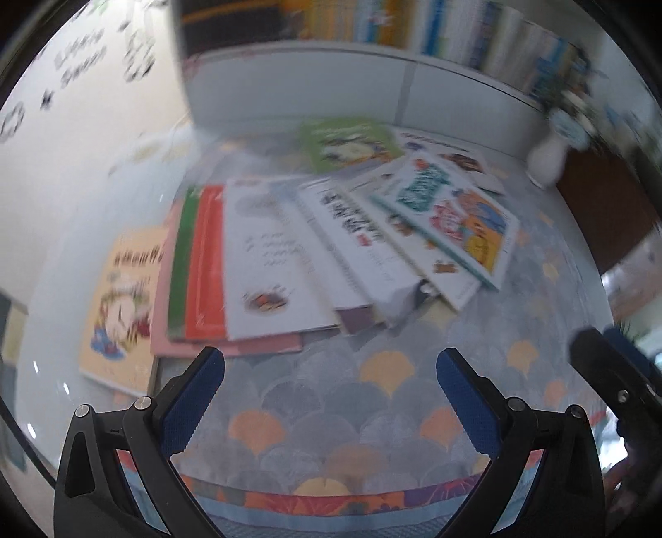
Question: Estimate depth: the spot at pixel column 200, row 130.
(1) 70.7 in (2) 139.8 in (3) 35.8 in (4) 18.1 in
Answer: (4) 18.1 in

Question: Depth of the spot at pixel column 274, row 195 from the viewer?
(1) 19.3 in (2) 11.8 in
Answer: (2) 11.8 in

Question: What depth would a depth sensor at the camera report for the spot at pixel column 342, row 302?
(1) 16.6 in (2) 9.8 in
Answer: (2) 9.8 in

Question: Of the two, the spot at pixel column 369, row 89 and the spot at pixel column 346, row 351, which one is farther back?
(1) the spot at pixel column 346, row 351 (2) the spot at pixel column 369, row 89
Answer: (2) the spot at pixel column 369, row 89

